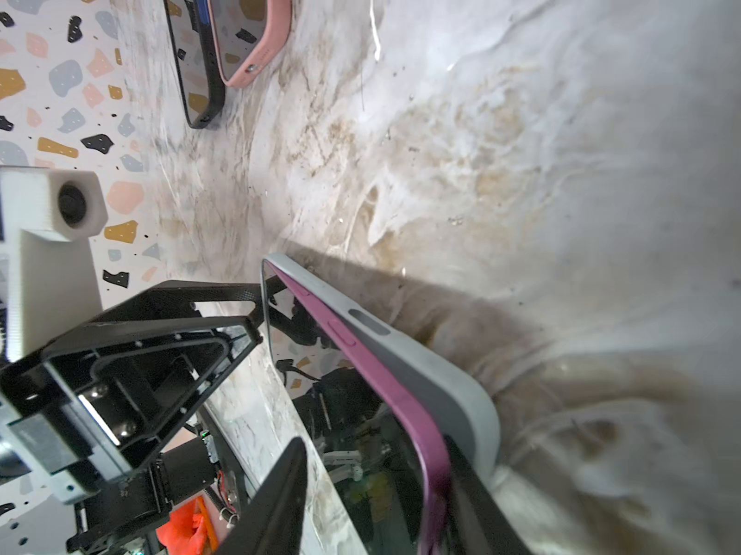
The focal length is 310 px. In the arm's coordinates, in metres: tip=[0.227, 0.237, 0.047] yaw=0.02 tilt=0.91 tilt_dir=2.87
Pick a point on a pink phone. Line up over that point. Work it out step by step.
Pink phone: pixel (375, 434)
Going straight down, the gripper lands at: (377, 446)
Gap right in the picture ≈ -0.001 m
Gap up in the picture ≈ 0.003 m
Picture right, in the arm's axes = (cos(yaw), sin(yaw)) = (cos(0.02), sin(0.02)) = (1.000, 0.020)
Picture up, in the arm's axes = (-sin(yaw), cos(yaw)) = (-0.020, 1.000)
Move = gap right · picture right + gap up · picture up = -0.001 · (1.000, 0.020) + 0.003 · (-0.020, 1.000) = (-0.001, 0.003) m
Target = tip + move = (0.227, 0.237) + (-0.001, 0.003) = (0.226, 0.240) m
Length of the move = √((-0.001)² + 0.003²) = 0.003 m
Lined up to begin with (within 0.02 m)? 0.003 < 0.02, so yes
